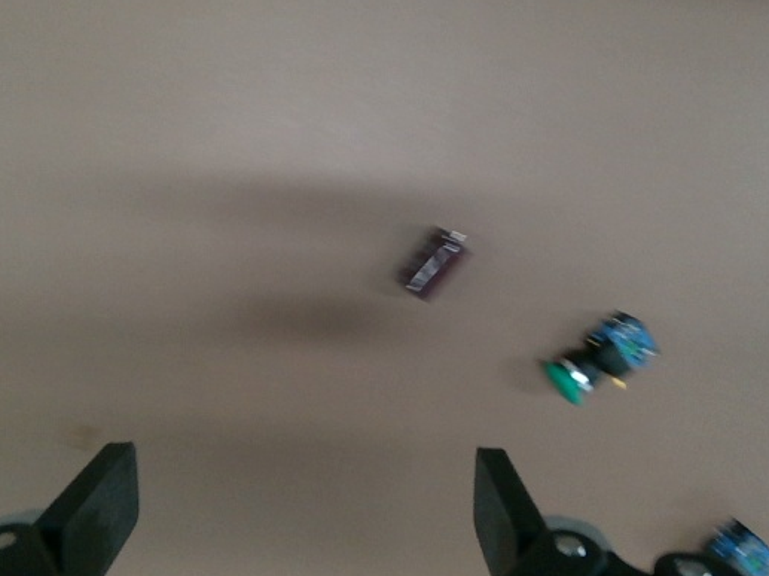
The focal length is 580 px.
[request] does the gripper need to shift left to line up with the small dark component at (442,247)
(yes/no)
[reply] No.
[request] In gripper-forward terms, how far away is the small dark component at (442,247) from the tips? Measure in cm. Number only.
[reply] 26.5
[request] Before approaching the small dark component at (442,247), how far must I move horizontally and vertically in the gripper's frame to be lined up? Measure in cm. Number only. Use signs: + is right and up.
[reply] [8.2, 3.0]
